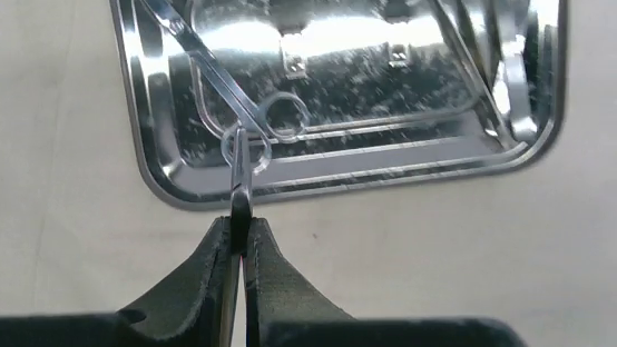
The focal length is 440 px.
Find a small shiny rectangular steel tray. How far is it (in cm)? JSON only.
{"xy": [398, 5], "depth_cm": 23.8}
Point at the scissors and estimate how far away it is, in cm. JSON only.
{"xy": [252, 115], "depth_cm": 24.5}
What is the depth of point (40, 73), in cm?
23.5
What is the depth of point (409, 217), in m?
0.26
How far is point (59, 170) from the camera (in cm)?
24.6
